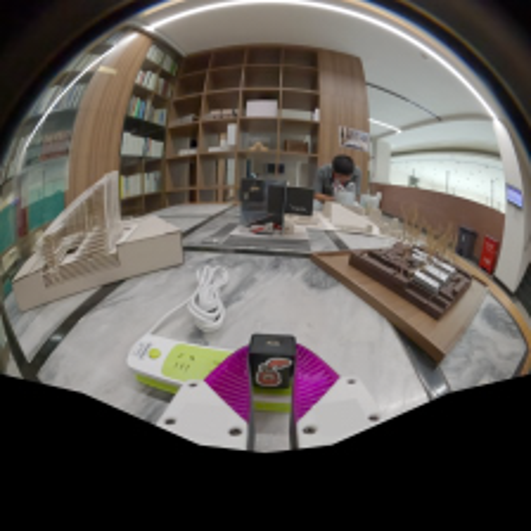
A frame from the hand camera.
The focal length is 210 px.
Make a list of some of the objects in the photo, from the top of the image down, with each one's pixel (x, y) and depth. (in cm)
1. white storage box: [254, 107]; 231.5 cm
2. white architectural model: [340, 216]; 107.4 cm
3. brown architectural model: [434, 285]; 34.0 cm

